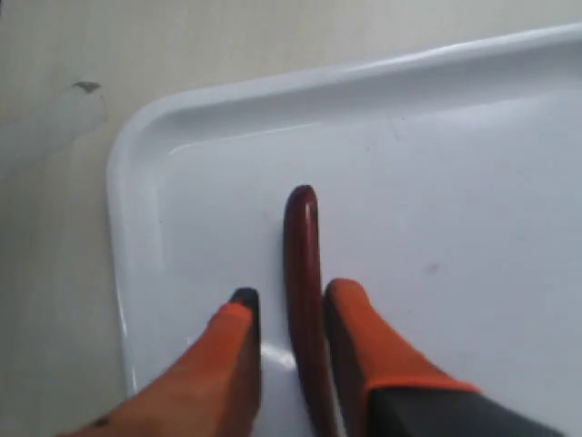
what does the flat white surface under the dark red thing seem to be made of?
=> it looks like smooth, slightly shiny plastic.
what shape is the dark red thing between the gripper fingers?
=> long and thin with a rounded end
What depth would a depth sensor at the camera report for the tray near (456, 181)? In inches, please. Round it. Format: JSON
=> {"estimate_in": 6}
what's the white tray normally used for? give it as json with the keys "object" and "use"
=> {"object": "white tray", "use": "holding or carrying things"}
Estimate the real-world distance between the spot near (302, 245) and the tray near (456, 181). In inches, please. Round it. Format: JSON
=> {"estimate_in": 2}
